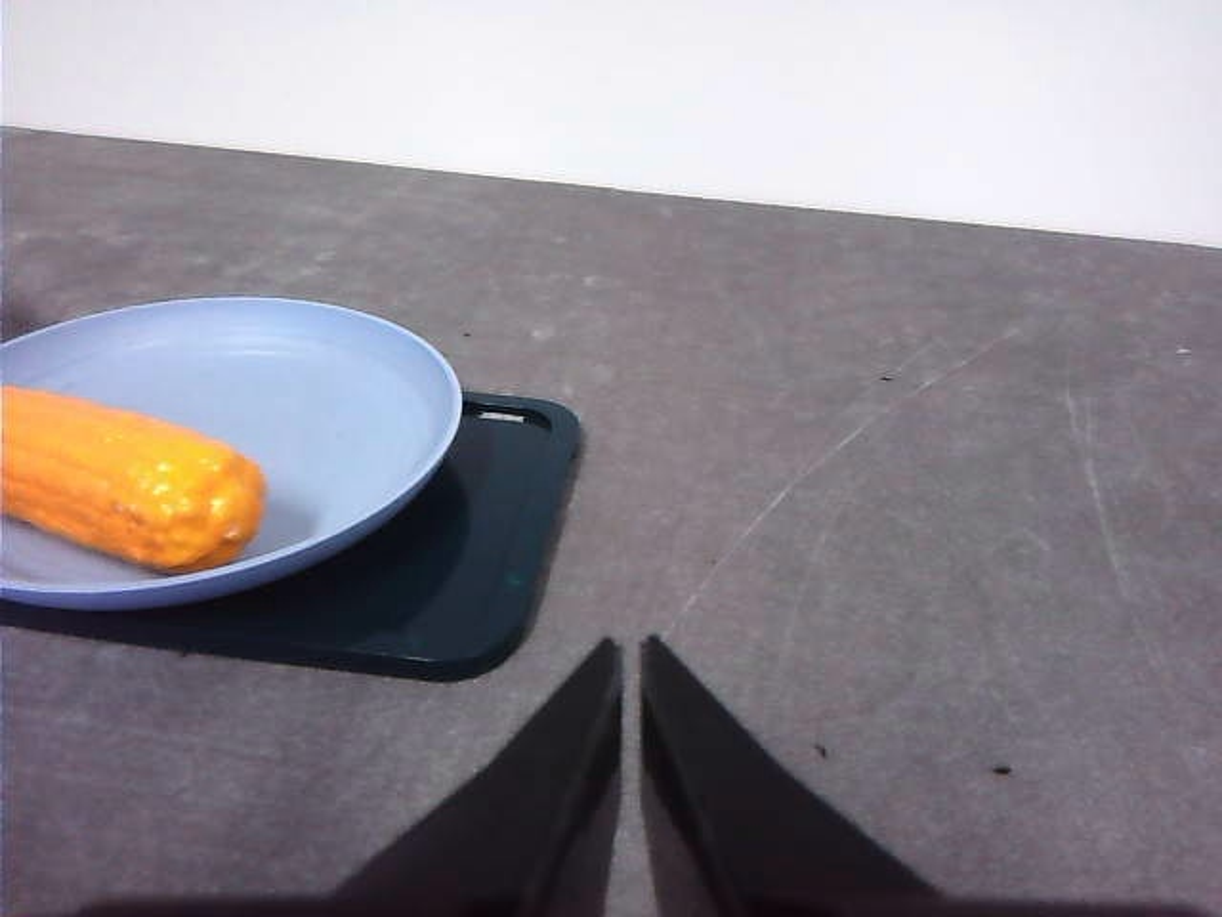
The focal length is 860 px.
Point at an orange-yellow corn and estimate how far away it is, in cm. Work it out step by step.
Position in the image: (117, 486)
Edge pixels: (102, 552), (143, 414)
Apparent span = √((143 - 102)² + (552 - 414)²) = 144 px
True span ≈ 4.5 cm
Depth = focal length × true span / apparent span = 860 × 4.5 / 144 = 26.9 cm
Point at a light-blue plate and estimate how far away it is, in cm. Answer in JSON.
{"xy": [304, 390], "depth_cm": 39.2}
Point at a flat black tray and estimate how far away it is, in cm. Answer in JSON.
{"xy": [468, 574], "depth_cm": 30.2}
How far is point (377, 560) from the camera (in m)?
0.305
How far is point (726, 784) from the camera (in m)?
0.080
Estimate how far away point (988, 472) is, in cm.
39.1
